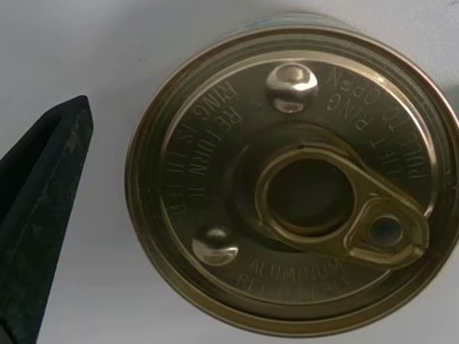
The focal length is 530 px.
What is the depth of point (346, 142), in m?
0.102
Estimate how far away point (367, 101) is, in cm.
9.8
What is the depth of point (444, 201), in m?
0.103
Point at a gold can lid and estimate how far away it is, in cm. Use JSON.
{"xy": [297, 182], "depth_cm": 10.5}
